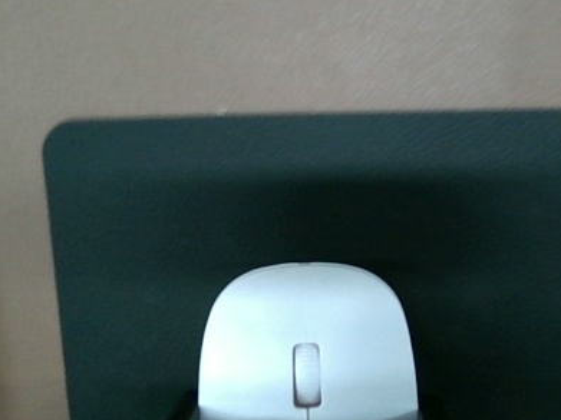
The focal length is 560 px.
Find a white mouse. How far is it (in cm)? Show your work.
Pixel: (307, 392)
Opposite edges: (200, 406), (416, 406)
Size in pixels = 416 - 200 = 216 px
Physical size ~ 5.5 cm
Distance = focal length * physical size / size in pixels = 560 * 5.5 / 216 = 14.3 cm
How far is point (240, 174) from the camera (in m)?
0.162
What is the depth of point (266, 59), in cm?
15.7
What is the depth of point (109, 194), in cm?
16.5
